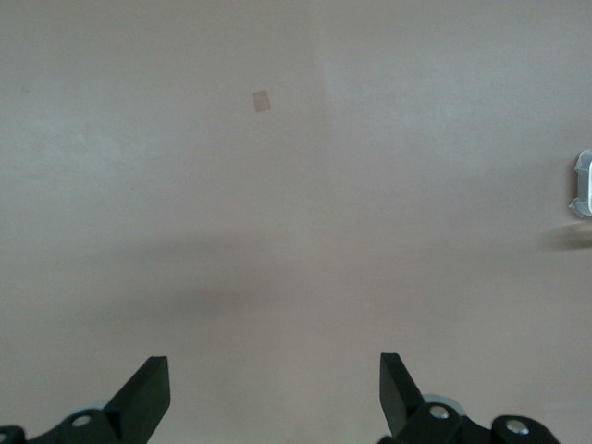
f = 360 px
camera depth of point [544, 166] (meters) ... 0.553
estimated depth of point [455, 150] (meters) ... 0.552
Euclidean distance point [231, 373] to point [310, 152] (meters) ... 0.402
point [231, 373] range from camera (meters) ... 0.625
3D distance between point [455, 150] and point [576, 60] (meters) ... 0.212
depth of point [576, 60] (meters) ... 0.526
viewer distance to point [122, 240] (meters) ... 0.591
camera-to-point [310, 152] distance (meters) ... 0.559
